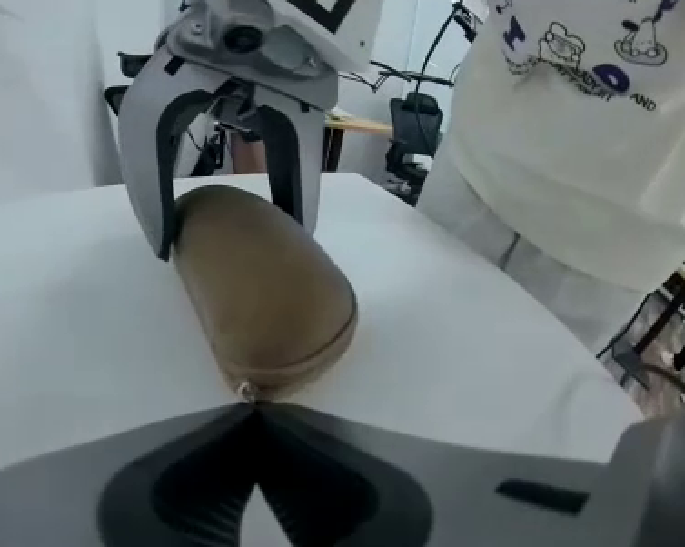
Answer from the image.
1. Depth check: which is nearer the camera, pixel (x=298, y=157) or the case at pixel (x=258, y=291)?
the case at pixel (x=258, y=291)
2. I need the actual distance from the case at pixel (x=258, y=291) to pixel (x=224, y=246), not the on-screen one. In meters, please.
0.026 m
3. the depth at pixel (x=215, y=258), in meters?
0.112 m
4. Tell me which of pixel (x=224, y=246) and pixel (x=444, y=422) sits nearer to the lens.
pixel (x=224, y=246)
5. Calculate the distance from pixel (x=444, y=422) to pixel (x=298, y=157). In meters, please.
0.167 m
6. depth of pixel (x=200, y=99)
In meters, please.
0.113 m
